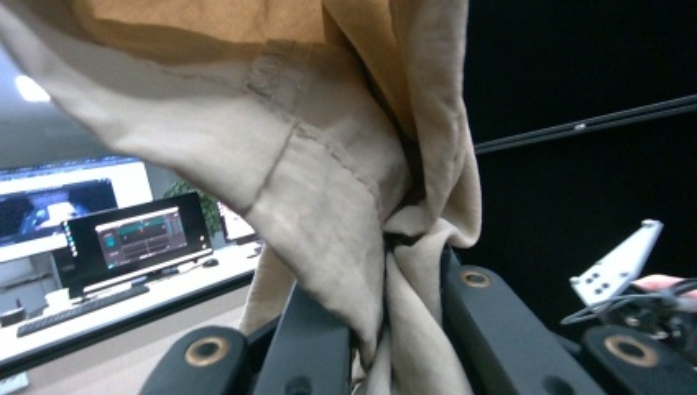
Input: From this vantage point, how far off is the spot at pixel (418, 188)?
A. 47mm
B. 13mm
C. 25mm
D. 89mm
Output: D
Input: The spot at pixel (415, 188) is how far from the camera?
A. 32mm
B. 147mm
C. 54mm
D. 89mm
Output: D
